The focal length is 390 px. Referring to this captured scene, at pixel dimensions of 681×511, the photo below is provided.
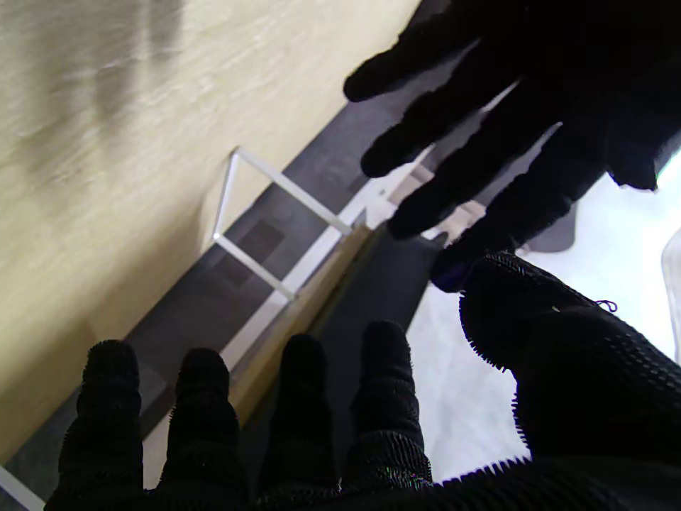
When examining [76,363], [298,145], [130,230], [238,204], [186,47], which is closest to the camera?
[186,47]

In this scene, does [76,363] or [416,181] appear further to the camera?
[416,181]

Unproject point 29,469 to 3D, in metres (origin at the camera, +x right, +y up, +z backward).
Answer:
(-0.328, -0.227, -0.373)

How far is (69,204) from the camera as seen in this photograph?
207 millimetres

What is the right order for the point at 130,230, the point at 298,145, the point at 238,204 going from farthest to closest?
the point at 298,145
the point at 238,204
the point at 130,230

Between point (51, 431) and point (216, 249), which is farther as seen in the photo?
point (216, 249)

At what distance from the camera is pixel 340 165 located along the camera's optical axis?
70.6 centimetres

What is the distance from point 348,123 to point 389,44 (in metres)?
0.173

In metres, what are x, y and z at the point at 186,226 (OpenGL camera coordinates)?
(-0.166, 0.032, -0.402)

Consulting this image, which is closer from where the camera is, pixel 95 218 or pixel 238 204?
pixel 95 218

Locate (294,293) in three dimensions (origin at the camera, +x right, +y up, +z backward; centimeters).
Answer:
(-6.4, -5.2, -52.5)

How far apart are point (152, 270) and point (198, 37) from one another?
0.844 ft

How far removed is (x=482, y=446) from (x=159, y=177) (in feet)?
1.743

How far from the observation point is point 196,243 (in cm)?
47.6

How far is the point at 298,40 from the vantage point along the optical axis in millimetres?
355

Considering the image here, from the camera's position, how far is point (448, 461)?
52.4 cm

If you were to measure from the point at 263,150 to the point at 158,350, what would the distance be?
284 millimetres

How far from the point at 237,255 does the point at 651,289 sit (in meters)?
0.795

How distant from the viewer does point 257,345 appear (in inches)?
19.73

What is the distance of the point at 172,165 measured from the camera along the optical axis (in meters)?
0.291

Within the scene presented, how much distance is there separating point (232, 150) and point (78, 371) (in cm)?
28.4

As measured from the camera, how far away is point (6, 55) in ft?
0.410

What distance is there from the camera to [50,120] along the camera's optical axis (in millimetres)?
159
